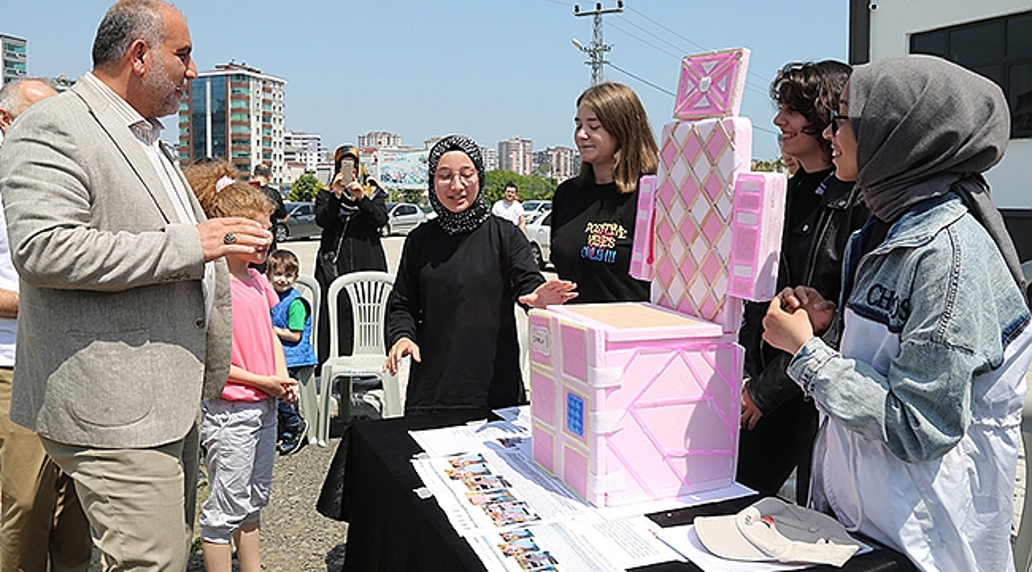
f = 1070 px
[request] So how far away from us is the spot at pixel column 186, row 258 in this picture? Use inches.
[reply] It's roughly 104.1 in from the lens.
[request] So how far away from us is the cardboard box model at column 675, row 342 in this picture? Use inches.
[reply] It's roughly 97.3 in from the lens.
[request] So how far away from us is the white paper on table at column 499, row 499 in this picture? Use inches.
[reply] It's roughly 99.8 in from the lens.
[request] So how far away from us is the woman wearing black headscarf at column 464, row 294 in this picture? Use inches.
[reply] It's roughly 133.6 in from the lens.
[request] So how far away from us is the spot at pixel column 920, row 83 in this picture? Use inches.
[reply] It's roughly 82.3 in from the lens.
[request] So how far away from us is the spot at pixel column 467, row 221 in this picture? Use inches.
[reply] It's roughly 136.2 in from the lens.
